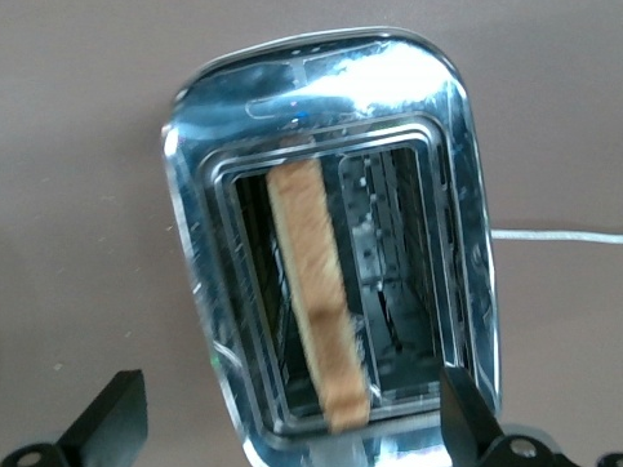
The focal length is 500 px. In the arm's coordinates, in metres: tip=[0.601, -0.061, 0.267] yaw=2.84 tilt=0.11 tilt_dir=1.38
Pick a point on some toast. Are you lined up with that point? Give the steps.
Toast: at (317, 296)
Where the gripper would land: (300, 284)
Offset right in the image ≈ 0.008 m
Offset up in the image ≈ -0.007 m
Image right, in the arm's axes = (cos(yaw), sin(yaw)) = (cos(2.84), sin(2.84)) = (-0.955, 0.297)
Image up, in the arm's axes = (-sin(yaw), cos(yaw)) = (-0.297, -0.955)
Move = offset right × image right + offset up × image up = 0.008 × (-0.955, 0.297) + (-0.007) × (-0.297, -0.955) = (-0.006, 0.009) m
Target = tip + move = (0.601, -0.061) + (-0.006, 0.009) = (0.595, -0.052) m
Distance to move = √((-0.006)² + 0.009²) = 0.011 m
Lined up (within 0.02 m)? 0.011 < 0.02, so yes
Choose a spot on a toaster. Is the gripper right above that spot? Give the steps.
Toaster: at (464, 181)
Where the gripper would land: (300, 284)
Offset right in the image ≈ 0.080 m
Offset up in the image ≈ 0.046 m
Image right, in the arm's axes = (cos(yaw), sin(yaw)) = (cos(2.84), sin(2.84)) = (-0.955, 0.297)
Image up, in the arm's axes = (-sin(yaw), cos(yaw)) = (-0.297, -0.955)
Move = offset right × image right + offset up × image up = 0.080 × (-0.955, 0.297) + 0.046 × (-0.297, -0.955) = (-0.090, -0.020) m
Target = tip + move = (0.601, -0.061) + (-0.090, -0.020) = (0.511, -0.081) m
Distance to move = √((-0.090)² + (-0.020)²) = 0.092 m
Lined up (within 0.02 m)? 0.092 ≥ 0.02, so no
